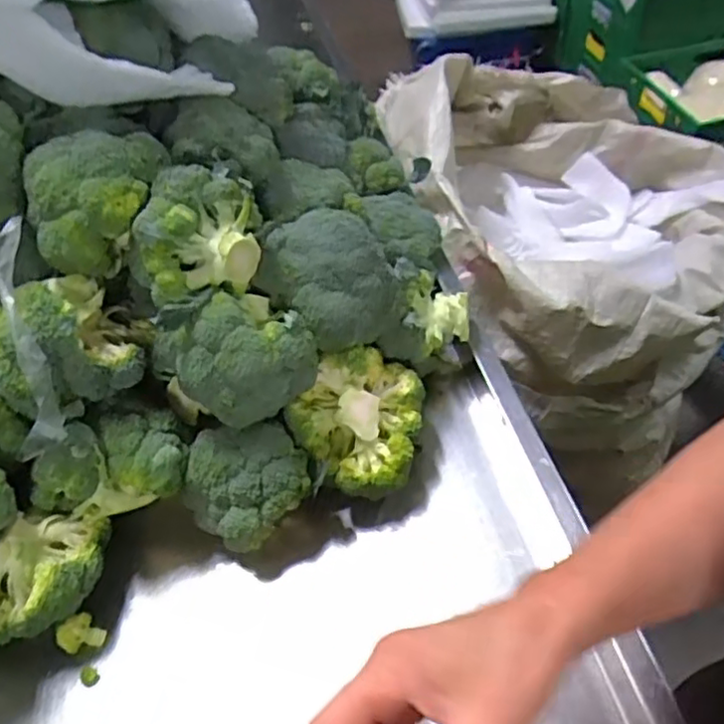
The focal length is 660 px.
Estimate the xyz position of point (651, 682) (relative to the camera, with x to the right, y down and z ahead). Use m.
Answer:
(0.200, 0.221, 0.451)

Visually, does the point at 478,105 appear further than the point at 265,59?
Yes

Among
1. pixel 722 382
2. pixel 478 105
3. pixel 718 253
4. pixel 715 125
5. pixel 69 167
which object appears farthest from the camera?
pixel 715 125

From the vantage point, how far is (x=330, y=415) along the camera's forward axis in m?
0.570

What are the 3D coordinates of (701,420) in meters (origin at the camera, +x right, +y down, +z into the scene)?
(0.888, 0.152, 1.713)

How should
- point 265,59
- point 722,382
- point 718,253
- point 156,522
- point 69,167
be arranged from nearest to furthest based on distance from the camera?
point 69,167 < point 156,522 < point 265,59 < point 718,253 < point 722,382

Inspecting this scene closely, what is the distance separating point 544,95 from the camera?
4.344ft

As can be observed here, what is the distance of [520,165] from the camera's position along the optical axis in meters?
1.337

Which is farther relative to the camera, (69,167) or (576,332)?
(576,332)

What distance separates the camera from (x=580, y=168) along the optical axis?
1251mm

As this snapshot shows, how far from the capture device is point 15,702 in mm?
521

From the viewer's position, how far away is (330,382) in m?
0.588

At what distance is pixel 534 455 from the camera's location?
0.576 meters

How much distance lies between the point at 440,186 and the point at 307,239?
0.391 metres

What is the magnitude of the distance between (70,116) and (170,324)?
272 mm

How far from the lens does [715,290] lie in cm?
100.1

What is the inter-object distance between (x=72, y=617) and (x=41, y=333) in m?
0.236

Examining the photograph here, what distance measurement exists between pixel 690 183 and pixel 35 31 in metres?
1.170

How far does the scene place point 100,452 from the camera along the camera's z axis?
20.00 inches

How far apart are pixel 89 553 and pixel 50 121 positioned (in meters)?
0.400

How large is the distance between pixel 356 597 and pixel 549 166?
104.3 cm

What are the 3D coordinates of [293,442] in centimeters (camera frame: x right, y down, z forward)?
(-5.7, 6.7, 55.1)

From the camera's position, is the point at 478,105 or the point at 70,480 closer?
the point at 70,480
